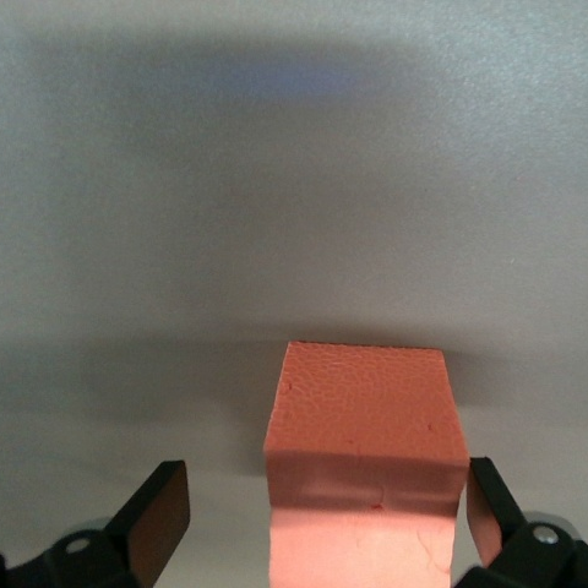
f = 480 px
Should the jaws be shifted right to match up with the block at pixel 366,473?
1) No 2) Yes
2
